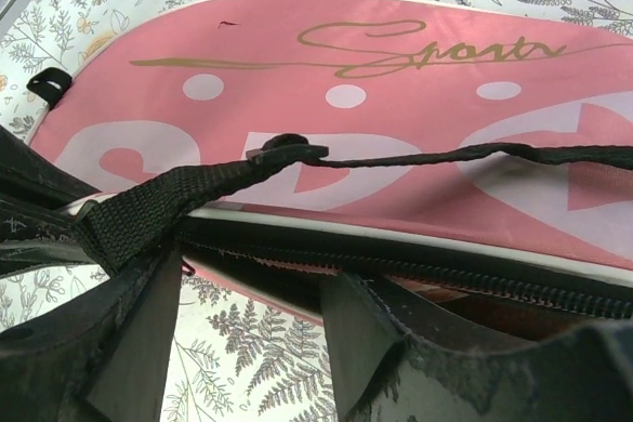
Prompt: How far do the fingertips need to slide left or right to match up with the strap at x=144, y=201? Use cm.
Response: That's 2.8 centimeters to the left.

